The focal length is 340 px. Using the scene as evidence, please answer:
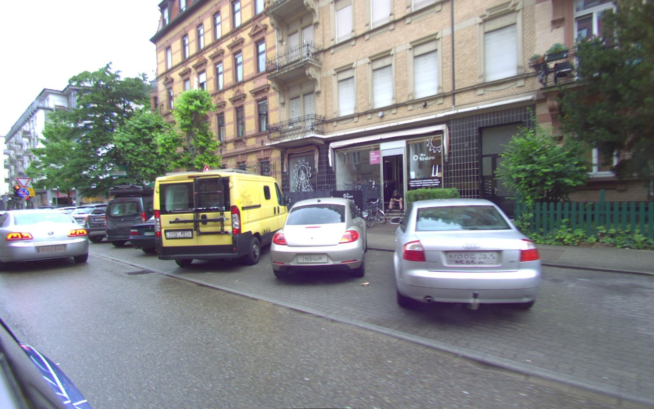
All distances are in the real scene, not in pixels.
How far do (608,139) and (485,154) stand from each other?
524cm

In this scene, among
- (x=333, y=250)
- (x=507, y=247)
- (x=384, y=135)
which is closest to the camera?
(x=507, y=247)

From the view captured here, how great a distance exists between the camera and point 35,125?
49.5m

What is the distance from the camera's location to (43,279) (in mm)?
7462

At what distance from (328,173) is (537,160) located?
1039 centimetres

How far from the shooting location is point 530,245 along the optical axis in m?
3.72

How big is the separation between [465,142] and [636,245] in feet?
22.0

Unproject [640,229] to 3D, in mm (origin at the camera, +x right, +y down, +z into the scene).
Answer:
(6847, 547, 7308)

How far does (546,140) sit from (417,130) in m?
5.70

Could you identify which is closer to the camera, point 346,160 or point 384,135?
point 384,135

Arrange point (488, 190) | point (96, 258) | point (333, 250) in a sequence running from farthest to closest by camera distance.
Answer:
point (488, 190)
point (96, 258)
point (333, 250)

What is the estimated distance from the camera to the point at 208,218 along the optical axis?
729 centimetres

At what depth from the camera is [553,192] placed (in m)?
9.11

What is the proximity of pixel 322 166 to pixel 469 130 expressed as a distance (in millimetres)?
7528

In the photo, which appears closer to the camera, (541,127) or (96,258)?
(96,258)

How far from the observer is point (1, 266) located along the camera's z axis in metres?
8.08

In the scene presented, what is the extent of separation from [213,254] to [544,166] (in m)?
8.16

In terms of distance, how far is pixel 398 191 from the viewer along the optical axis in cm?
1668

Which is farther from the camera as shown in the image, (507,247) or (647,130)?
(647,130)

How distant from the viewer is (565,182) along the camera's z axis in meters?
8.32

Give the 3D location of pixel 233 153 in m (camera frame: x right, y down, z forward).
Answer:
(-6.15, -3.32, 23.53)

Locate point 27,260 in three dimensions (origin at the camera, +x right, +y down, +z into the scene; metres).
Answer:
(-6.88, 1.31, 7.94)

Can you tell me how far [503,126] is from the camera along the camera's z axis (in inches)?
490
